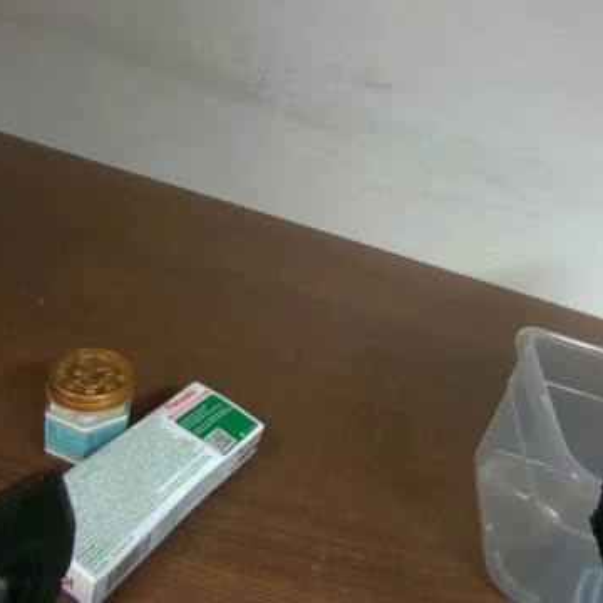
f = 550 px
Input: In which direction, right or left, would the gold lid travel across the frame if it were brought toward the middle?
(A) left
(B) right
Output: (B)
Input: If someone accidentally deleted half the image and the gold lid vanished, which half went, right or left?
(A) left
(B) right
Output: (A)
